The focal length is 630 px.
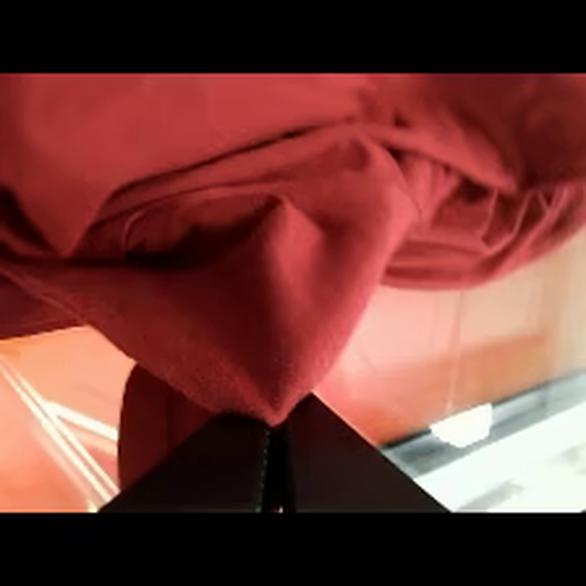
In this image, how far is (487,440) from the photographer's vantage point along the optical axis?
0.52m

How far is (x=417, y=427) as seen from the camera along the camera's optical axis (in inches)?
18.57

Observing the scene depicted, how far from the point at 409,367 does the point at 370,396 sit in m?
0.04

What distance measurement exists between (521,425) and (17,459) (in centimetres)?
42.5

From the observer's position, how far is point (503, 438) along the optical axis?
536 mm

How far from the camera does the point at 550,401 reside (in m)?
0.57

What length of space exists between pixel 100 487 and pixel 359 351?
0.607 feet

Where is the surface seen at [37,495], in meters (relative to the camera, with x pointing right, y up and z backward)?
(-0.114, -0.094, -0.305)

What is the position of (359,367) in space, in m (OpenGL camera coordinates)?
(0.058, -0.043, -0.422)

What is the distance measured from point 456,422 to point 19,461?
13.09 inches

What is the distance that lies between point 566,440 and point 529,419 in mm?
69

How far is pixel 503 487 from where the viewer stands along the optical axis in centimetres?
54.2

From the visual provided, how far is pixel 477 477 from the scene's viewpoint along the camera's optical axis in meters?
0.52

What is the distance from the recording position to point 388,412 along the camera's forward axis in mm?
450

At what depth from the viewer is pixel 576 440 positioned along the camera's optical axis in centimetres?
60.3

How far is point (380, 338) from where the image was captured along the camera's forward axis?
0.42m

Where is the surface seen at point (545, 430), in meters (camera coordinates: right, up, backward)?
(0.248, -0.116, -0.570)
